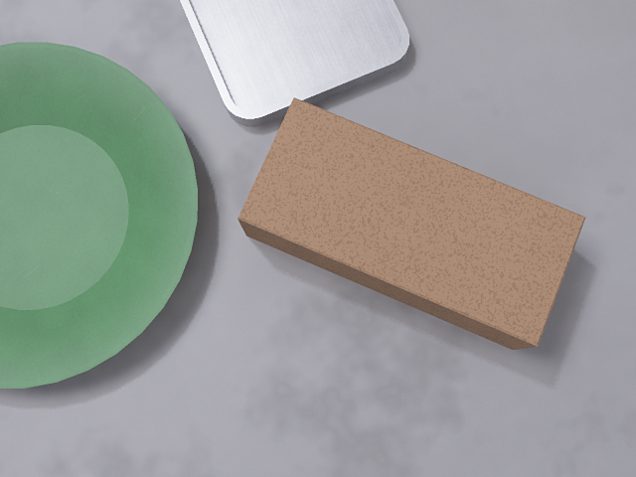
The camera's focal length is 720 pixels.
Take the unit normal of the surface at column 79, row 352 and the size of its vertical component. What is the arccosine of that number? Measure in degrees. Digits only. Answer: 25
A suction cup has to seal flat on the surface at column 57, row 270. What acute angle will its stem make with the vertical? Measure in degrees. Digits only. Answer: 0
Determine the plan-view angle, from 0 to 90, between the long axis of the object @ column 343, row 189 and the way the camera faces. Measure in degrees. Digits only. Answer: 67
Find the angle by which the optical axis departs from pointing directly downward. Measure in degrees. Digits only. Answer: 11
